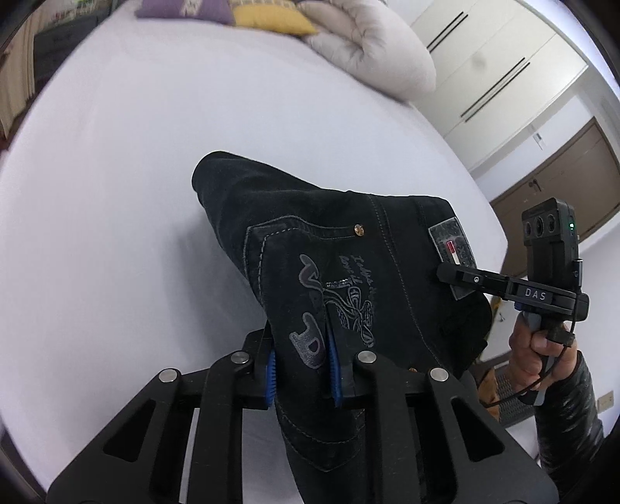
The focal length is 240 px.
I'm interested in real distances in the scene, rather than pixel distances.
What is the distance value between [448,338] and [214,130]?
0.368m

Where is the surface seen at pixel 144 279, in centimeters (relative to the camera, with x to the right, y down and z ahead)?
(-12.6, 2.2, 16.4)

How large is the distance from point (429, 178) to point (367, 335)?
0.576 m

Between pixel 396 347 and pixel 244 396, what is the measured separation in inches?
5.54

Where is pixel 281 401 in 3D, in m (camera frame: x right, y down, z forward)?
(-0.009, 0.063, 0.089)

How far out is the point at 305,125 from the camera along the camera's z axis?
0.383 m

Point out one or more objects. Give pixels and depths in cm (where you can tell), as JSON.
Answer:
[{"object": "folded black pants", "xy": [348, 279]}, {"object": "white bed sheet", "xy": [116, 193], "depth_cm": 17.7}]

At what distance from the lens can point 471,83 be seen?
4.696 ft

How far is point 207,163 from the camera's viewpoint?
156 mm

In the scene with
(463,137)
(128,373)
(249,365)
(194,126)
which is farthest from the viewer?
(463,137)

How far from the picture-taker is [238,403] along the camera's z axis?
0.062m

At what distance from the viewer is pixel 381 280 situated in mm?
187

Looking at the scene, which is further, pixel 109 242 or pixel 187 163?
pixel 187 163

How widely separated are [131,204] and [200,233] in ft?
0.247

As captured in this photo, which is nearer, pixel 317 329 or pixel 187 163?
pixel 317 329

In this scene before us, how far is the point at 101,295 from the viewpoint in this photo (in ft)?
0.459

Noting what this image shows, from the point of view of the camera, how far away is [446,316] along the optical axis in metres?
0.208

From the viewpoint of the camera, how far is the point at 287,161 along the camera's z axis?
0.309 meters
